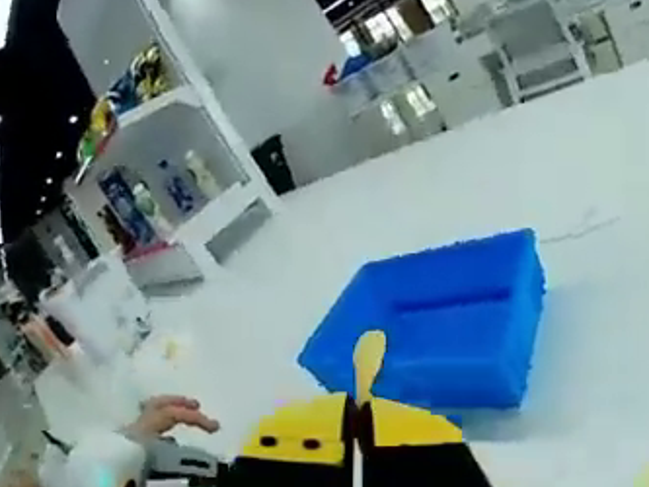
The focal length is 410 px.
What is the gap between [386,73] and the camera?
2571 millimetres

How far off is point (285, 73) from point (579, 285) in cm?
298.5

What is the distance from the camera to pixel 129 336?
1.084 m

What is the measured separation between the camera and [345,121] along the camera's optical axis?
3.048 m

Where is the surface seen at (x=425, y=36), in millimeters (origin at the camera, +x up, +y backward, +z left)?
(1330, -2340, -641)

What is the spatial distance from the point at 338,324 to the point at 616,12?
221.8 cm

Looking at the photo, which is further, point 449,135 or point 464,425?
point 449,135

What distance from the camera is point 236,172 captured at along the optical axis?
1.351 metres

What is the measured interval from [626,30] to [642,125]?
1.724 meters

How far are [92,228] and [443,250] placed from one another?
279.54 inches

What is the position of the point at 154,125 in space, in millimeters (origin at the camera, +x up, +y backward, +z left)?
(383, -1265, 581)

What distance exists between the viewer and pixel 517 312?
0.307 meters

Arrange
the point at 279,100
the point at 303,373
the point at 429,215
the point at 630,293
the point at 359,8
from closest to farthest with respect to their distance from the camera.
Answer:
the point at 630,293 < the point at 303,373 < the point at 429,215 < the point at 279,100 < the point at 359,8

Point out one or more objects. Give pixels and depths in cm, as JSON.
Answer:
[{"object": "chip", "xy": [367, 363], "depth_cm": 13.0}, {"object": "blue box", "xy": [439, 314], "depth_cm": 47.4}]

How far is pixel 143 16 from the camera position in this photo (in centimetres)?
115.3

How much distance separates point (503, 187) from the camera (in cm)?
63.4

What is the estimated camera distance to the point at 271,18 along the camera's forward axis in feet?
9.713

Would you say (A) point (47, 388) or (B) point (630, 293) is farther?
(A) point (47, 388)
